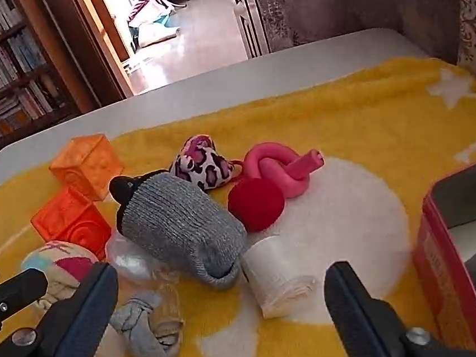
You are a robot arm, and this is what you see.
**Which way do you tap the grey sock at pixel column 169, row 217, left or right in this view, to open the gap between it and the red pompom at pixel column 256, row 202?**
left

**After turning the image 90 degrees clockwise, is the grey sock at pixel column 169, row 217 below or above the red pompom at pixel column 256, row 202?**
above

